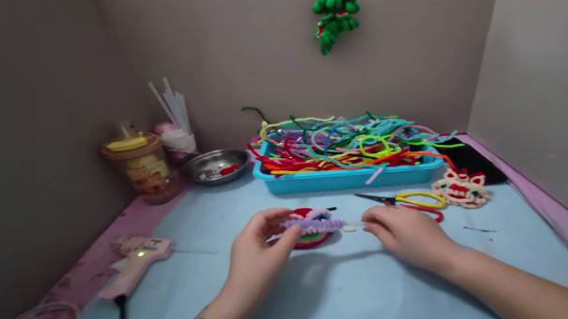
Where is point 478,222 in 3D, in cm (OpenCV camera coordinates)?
(31.3, 13.5, 45.7)

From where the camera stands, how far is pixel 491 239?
16.78 inches

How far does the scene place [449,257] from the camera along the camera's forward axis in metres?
0.33

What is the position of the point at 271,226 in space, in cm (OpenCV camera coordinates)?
(-1.3, 11.3, 41.1)

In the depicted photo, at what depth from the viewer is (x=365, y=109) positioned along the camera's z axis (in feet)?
2.36

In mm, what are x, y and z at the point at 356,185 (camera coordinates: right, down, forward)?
(146, 69, 593)

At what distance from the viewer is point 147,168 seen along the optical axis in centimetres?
58.6

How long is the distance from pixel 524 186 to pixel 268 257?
1.655 ft

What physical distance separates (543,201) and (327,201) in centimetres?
38.2

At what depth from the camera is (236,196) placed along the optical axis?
2.089ft

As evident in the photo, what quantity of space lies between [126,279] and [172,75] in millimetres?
504

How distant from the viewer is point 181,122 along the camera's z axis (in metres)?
0.72

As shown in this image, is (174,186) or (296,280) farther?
(174,186)

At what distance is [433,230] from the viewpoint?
0.35 meters

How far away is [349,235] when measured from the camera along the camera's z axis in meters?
0.48

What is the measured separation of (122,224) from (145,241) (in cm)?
11.0

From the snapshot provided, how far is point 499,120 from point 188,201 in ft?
2.26

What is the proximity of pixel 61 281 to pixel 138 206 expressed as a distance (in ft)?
0.60

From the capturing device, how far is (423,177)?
0.57m
